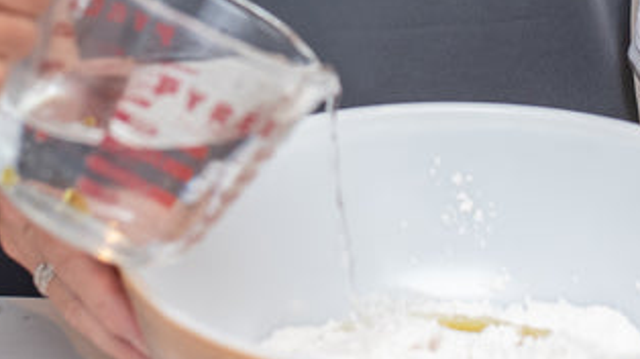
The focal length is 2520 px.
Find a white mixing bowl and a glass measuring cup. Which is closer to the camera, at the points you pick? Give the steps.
White mixing bowl: pixel (488, 251), depth ≈ 106.5 cm
Glass measuring cup: pixel (145, 105), depth ≈ 87.3 cm
Compare the depths: 87.3 < 106.5
Closer: glass measuring cup
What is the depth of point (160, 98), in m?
0.873
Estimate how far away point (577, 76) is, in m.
1.240
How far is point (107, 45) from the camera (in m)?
0.867
